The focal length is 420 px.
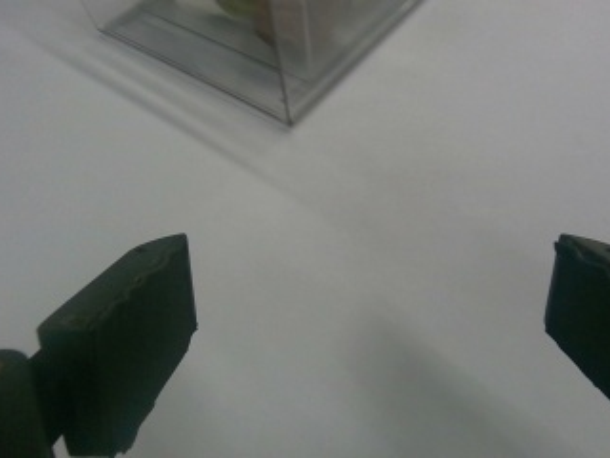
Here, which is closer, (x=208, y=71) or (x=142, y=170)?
(x=142, y=170)

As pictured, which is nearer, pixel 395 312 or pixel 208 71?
pixel 395 312

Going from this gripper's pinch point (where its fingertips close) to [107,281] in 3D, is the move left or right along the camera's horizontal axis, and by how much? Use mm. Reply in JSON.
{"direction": "left", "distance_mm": 51}

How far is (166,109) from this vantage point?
0.735 ft

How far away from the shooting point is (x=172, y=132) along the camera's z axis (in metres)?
0.21

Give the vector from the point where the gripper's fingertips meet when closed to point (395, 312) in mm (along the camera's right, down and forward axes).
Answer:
(17, 22, 40)

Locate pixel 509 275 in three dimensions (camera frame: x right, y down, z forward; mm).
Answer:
(79, 18, 154)

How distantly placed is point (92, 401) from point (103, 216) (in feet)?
0.47

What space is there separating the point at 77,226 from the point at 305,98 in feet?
0.40

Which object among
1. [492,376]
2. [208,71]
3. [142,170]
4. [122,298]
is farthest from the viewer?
[208,71]

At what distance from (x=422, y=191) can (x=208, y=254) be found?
0.312 feet

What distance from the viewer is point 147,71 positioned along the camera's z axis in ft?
0.80

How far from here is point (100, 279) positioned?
7.6 cm

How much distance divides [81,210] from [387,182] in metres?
0.14

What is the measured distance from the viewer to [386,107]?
20.8 centimetres

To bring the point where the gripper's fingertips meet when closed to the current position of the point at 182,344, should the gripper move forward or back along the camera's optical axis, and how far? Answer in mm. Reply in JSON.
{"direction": "back", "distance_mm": 23}

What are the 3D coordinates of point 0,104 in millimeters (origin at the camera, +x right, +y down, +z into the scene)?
(-168, -69, 240)

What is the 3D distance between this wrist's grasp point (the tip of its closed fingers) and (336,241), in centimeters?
5.9

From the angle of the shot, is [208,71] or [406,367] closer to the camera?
[406,367]

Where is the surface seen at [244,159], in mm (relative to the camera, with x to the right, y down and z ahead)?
(-28, -33, 199)

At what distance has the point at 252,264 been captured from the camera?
0.17 meters

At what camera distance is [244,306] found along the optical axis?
16.0 centimetres

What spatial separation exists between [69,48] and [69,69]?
0.071 ft

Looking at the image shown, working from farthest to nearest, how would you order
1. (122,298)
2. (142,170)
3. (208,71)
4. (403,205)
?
1. (208,71)
2. (142,170)
3. (403,205)
4. (122,298)

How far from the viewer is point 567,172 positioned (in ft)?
0.58

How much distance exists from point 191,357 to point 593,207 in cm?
17.2

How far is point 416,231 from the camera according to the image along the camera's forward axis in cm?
16.9
